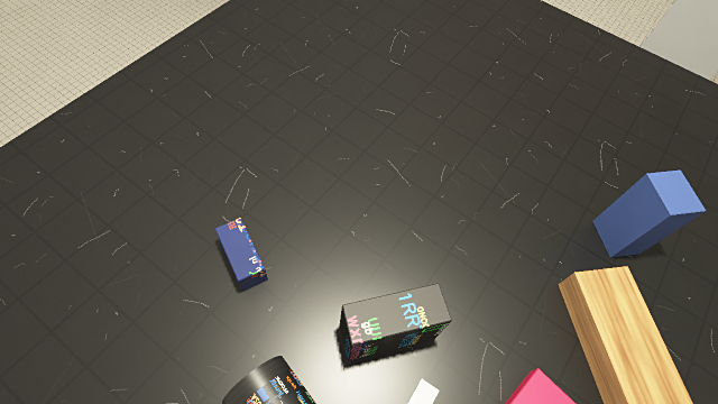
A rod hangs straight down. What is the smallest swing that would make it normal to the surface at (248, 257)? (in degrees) 0 degrees
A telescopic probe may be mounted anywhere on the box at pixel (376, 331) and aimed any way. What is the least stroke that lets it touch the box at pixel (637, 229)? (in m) 0.222 m
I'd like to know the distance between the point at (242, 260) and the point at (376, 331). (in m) 0.148 m
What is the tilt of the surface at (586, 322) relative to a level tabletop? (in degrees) 90 degrees
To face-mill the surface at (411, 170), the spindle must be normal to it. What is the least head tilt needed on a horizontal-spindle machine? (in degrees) 90 degrees
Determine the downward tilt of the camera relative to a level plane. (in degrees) 59 degrees
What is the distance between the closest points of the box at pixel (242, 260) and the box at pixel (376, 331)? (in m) 0.086 m
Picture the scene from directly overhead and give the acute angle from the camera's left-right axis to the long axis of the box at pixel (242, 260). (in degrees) 61 degrees
